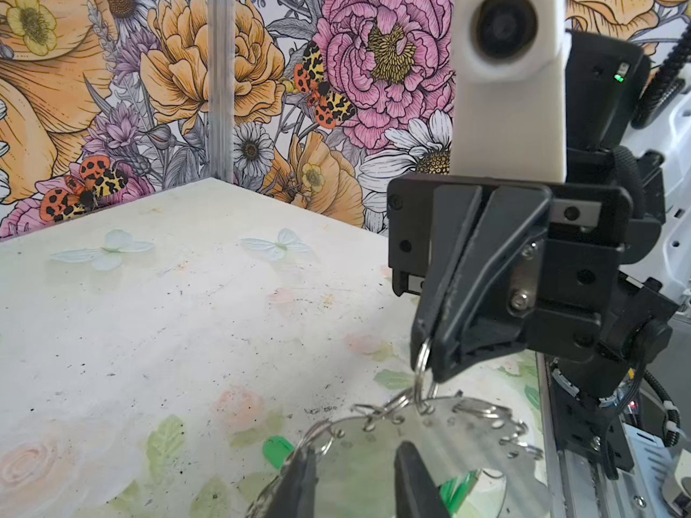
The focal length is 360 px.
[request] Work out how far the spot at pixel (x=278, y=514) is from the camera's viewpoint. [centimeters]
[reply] It's 7.1 cm away.
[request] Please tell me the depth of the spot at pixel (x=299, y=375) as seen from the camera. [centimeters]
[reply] That's 38.5 cm.
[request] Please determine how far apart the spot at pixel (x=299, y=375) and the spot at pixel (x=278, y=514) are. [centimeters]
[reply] Roughly 32.4 cm in a straight line.
